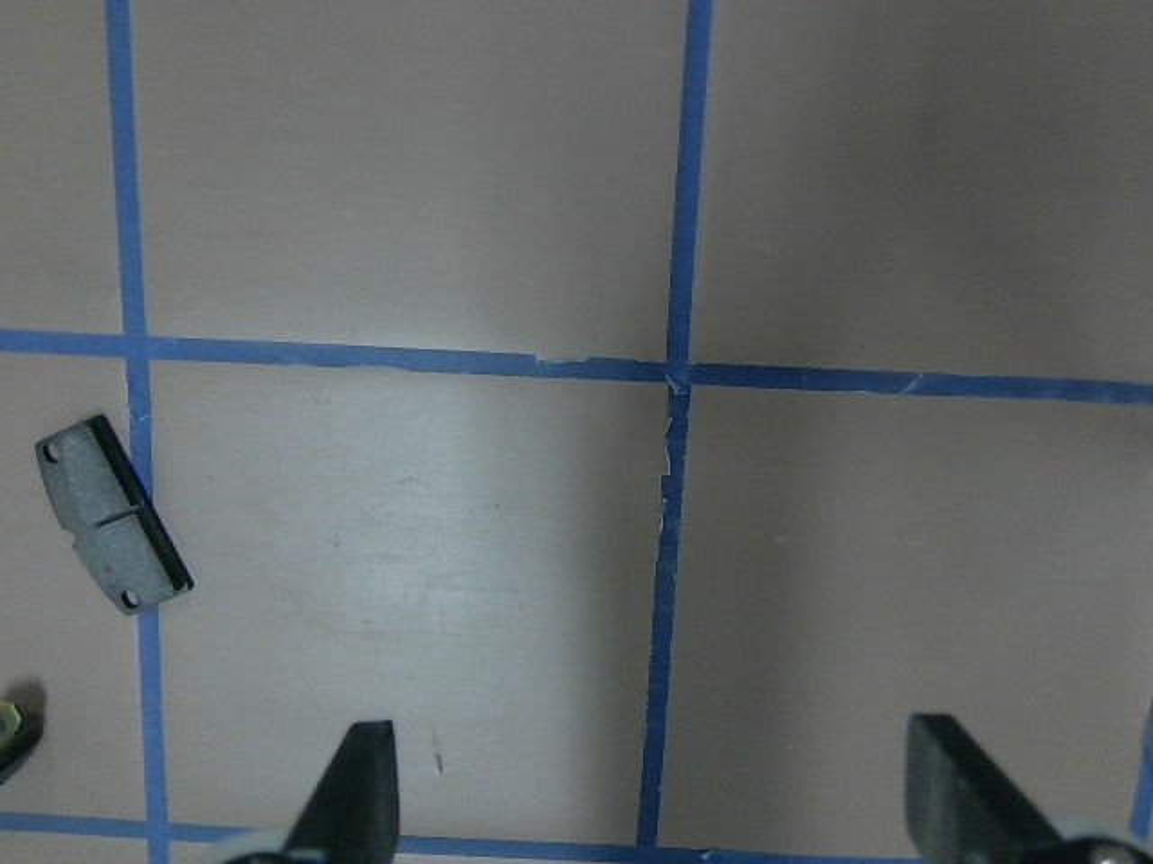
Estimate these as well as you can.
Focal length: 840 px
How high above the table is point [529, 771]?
about 0.0 cm
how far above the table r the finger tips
about 22.3 cm
